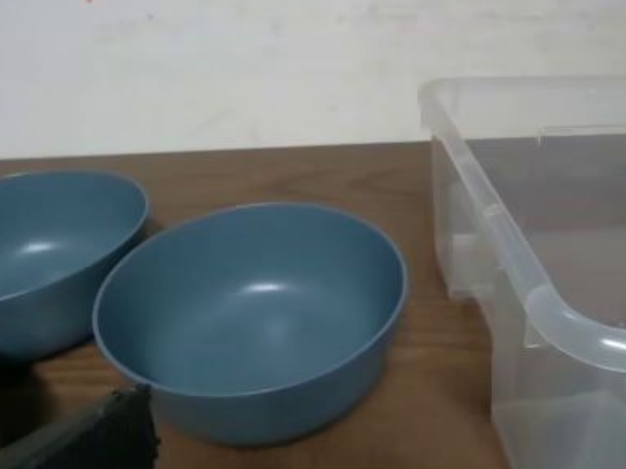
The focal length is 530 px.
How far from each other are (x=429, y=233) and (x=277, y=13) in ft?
0.93

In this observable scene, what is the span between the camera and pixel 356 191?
20.59 inches

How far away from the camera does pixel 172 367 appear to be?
33.5 centimetres

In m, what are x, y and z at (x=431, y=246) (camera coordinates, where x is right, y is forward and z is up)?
(0.100, 0.433, -0.010)

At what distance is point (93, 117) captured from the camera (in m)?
0.62

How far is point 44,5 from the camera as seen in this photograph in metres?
0.56

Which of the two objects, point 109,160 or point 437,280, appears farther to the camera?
point 109,160

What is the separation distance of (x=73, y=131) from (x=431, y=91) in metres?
0.45

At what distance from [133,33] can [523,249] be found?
508 mm

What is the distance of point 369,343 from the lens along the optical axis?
0.848 ft

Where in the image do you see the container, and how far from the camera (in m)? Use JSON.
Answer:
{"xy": [586, 327], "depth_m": 0.151}

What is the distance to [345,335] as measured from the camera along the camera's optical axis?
1.126ft

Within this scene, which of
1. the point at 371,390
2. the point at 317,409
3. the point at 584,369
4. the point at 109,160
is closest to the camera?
the point at 584,369

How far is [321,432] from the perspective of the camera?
0.953 feet

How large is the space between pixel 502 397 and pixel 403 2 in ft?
1.41

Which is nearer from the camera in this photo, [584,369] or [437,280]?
[584,369]

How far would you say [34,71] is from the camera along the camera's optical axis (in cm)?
59.3

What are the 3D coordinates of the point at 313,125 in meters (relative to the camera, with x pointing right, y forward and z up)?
(0.002, 0.612, 0.126)
